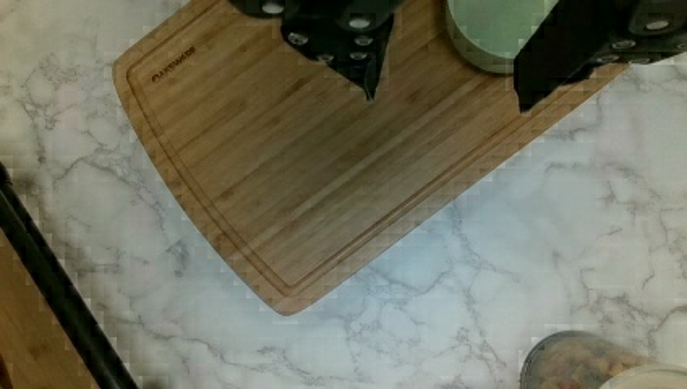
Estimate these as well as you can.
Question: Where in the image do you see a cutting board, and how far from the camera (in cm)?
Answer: <324, 153>, 44.9 centimeters

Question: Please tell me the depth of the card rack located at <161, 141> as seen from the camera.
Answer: not in the image

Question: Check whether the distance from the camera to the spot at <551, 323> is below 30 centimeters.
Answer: no

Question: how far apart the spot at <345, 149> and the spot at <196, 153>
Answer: roughly 13.7 centimeters

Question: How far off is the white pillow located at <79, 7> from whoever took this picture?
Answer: not in this picture

